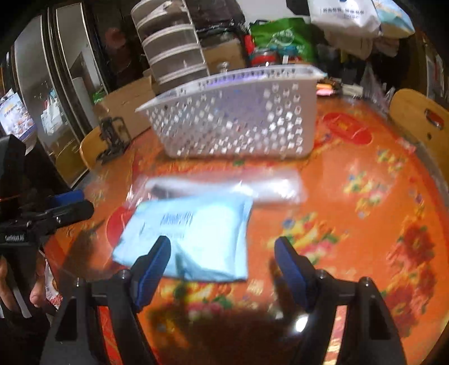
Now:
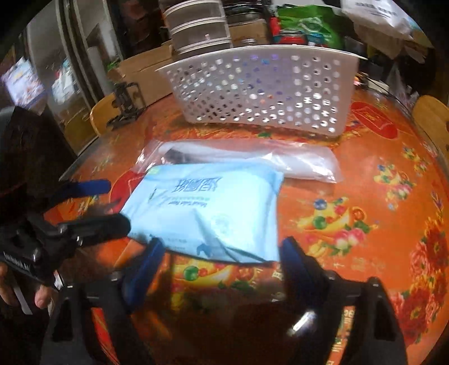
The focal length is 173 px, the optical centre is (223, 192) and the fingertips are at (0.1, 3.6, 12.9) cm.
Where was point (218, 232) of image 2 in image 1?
[196, 258]
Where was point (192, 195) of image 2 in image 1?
[174, 228]
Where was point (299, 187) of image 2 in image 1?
[268, 210]
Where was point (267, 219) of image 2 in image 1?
[236, 243]
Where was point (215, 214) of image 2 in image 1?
[193, 243]
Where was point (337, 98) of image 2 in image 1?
[300, 119]
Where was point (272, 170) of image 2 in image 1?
[241, 199]
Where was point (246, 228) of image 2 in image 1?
[218, 253]
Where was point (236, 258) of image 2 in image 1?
[213, 278]
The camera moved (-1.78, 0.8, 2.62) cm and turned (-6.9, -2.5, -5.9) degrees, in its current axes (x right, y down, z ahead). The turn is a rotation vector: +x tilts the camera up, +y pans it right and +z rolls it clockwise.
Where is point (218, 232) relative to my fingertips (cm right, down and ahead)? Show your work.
Match in image 1: (196, 258)
Lens distortion: too large to triangulate
Estimated depth ≈ 11.1 cm
Right of the camera = (x − centre x) × depth ÷ focal length = (218 − 223) × 11.1 ÷ 173 = -0.3 cm
Down from the camera = (y − centre y) × depth ÷ focal length = (232 − 192) × 11.1 ÷ 173 = 2.6 cm
From the fingertips = (right, down, depth) − fingertips = (-0.3, 2.6, 11.1) − (0.1, 3.6, 12.9) = (-0.4, -1.0, -1.8) cm
Would closing now pinch that exact spot? maybe
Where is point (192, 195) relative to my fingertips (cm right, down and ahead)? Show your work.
Match in image 1: (174, 228)
Lens distortion: too large to triangulate
Estimated depth ≈ 13.4 cm
Right of the camera = (x − centre x) × depth ÷ focal length = (192 − 223) × 13.4 ÷ 173 = -2.4 cm
Down from the camera = (y − centre y) × depth ÷ focal length = (195 − 192) × 13.4 ÷ 173 = 0.2 cm
From the fingertips = (right, down, depth) − fingertips = (-2.4, 0.2, 13.4) − (0.1, 3.6, 12.9) = (-2.5, -3.4, 0.5) cm
Would closing now pinch that exact spot? no
